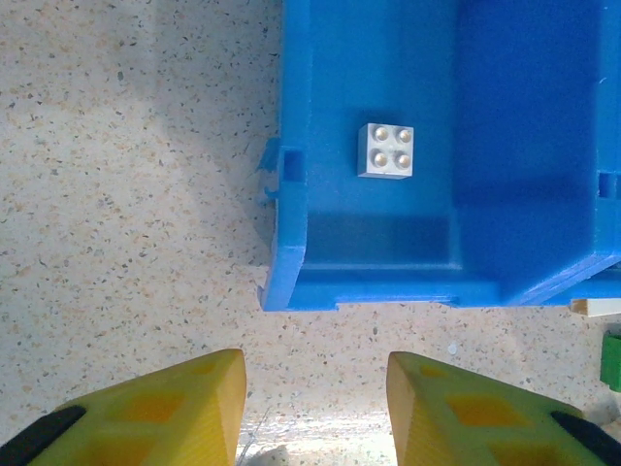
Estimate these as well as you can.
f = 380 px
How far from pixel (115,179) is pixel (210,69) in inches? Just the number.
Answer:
3.6
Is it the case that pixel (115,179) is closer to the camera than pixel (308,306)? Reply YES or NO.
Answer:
NO
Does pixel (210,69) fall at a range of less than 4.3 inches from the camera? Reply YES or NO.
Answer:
NO
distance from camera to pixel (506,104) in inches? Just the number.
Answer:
8.6
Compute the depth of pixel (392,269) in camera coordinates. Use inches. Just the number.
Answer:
10.3
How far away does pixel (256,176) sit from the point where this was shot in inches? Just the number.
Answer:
9.7
